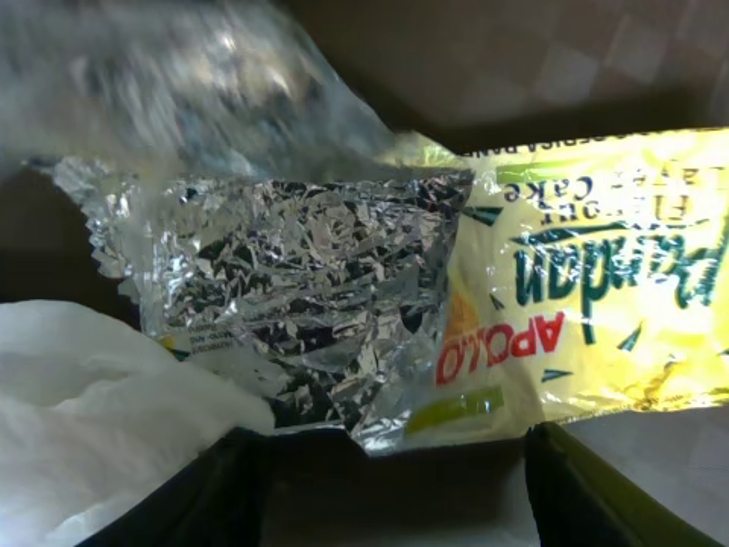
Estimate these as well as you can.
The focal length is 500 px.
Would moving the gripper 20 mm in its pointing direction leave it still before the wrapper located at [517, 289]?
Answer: No
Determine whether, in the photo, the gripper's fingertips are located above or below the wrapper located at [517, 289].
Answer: Below
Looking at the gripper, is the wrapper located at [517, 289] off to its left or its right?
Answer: Right!
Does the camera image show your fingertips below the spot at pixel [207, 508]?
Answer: No
